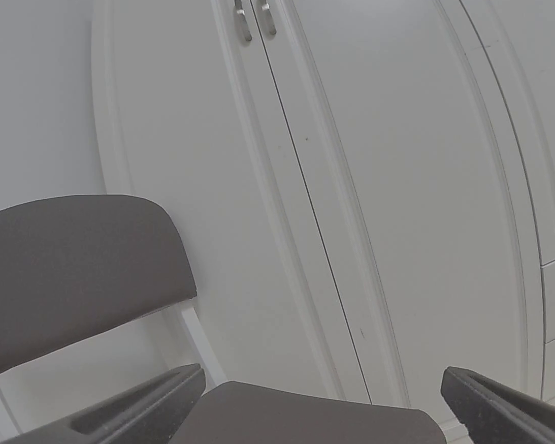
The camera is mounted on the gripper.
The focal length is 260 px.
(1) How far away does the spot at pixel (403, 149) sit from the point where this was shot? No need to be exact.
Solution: It's roughly 39 centimeters from the lens.
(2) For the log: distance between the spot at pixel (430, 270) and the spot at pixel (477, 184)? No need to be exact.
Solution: That's roughly 17 centimeters.
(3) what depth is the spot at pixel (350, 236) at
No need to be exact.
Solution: Around 42 centimeters.
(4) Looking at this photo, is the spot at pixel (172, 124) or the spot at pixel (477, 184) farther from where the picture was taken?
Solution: It's the spot at pixel (172, 124).
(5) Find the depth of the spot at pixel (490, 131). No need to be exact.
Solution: About 36 centimeters from the camera.
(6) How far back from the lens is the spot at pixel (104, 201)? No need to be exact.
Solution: 39 centimeters from the camera.
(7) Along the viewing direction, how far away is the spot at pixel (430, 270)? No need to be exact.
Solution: I'd estimate 39 centimeters.
